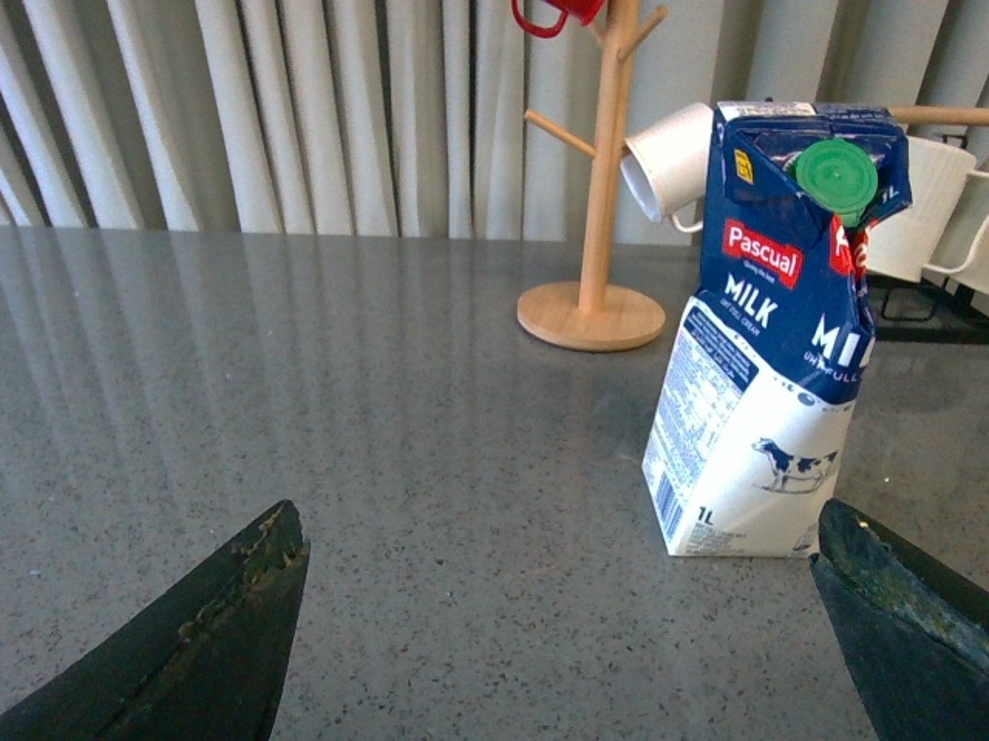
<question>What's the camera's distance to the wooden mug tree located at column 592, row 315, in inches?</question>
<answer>I'd say 20.7 in.</answer>
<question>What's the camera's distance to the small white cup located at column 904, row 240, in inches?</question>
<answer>I'd say 18.2 in.</answer>
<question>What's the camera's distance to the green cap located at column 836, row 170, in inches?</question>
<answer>I'd say 8.6 in.</answer>
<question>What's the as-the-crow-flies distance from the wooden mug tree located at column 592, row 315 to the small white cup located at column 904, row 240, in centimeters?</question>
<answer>It comes to 24.2 cm.</answer>
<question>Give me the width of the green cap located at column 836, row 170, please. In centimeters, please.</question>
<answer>2.9 cm wide.</answer>
